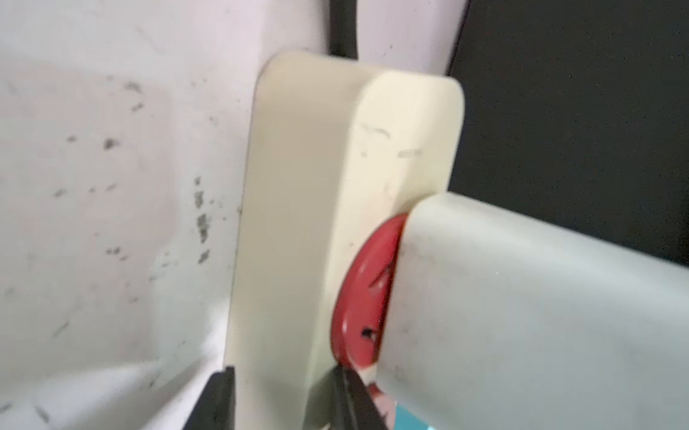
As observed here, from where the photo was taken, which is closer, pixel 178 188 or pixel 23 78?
pixel 23 78

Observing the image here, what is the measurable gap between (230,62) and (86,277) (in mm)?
45

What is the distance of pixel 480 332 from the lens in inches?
3.54

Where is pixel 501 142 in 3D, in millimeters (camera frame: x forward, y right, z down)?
(198, 70, -32)

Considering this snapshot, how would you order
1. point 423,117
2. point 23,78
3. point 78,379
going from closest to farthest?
point 23,78 → point 78,379 → point 423,117

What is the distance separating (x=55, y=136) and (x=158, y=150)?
0.061ft

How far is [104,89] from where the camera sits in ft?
0.183

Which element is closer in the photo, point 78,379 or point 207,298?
point 78,379

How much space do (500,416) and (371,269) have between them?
0.036m

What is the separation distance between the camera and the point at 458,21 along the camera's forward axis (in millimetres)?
204

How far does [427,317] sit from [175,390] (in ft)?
0.194

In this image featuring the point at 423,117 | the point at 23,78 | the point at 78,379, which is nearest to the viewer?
the point at 23,78

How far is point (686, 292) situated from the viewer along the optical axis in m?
0.077

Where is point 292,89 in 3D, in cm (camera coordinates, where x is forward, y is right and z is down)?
(7.9, -1.1, -2.4)

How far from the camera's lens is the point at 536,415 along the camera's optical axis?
0.285 feet

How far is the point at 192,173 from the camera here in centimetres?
7.8

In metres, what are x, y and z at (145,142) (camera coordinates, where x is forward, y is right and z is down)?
(0.066, -0.034, -0.012)

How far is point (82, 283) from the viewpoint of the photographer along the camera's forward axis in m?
0.064

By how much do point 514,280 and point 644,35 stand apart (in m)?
0.146

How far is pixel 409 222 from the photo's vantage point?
9.5 cm

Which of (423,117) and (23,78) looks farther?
(423,117)

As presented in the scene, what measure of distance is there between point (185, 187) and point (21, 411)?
42 mm

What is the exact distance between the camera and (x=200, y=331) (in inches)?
3.79
